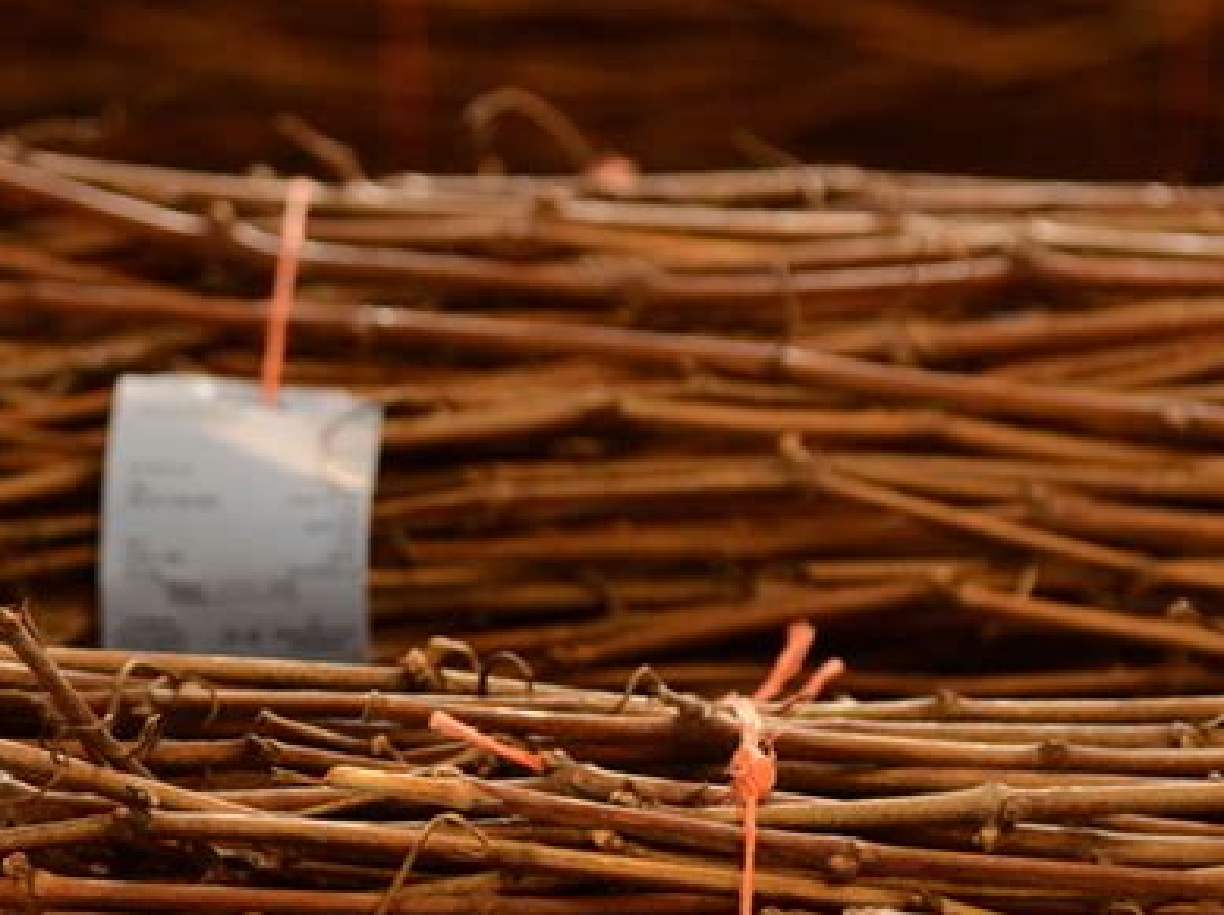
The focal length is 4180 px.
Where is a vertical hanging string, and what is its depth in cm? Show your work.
Pixel: (284, 284)
Opposite edges: (265, 400), (300, 177)
Apparent size = √((300 − 265)² + (400 − 177)²) = 226 px
Actual size ≈ 7.4 cm
Distance = focal length × actual size ÷ apparent size = 4180 × 7.4 ÷ 226 = 136.9 cm
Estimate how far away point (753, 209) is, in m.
1.443
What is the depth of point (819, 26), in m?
1.791
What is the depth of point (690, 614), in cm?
133.1
